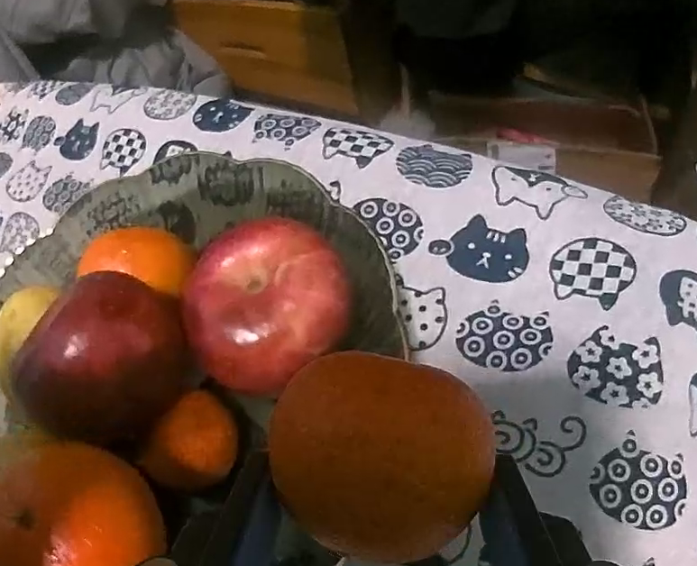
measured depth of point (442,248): 26.7 centimeters
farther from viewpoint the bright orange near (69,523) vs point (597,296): point (597,296)
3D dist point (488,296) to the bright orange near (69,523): 19.3 centimeters
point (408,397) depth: 10.0 centimeters
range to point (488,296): 24.7 centimeters
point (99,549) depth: 13.5 centimeters
